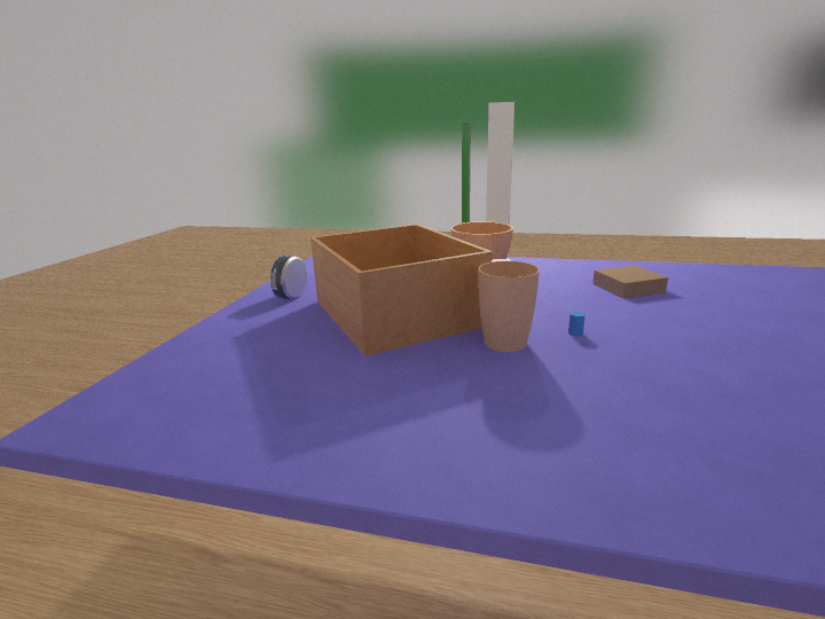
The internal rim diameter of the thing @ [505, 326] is 83 mm.
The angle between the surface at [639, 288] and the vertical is 1 deg.
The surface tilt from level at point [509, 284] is 89 deg.
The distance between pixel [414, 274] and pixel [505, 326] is 152 mm.
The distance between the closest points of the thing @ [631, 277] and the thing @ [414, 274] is 289 mm.
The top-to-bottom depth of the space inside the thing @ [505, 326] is 116 mm.
